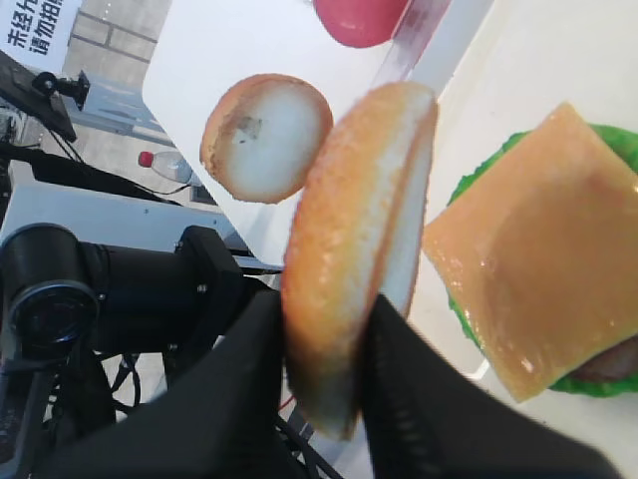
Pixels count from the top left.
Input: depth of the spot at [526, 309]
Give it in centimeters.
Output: 18.5 cm.
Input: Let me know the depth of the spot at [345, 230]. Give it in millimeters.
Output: 98 mm.
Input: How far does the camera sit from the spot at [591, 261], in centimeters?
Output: 17.0 cm.
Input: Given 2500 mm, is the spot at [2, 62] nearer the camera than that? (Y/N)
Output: Y.
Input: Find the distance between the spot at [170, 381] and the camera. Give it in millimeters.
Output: 493 mm.
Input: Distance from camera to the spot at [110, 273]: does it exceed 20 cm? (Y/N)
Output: Y.
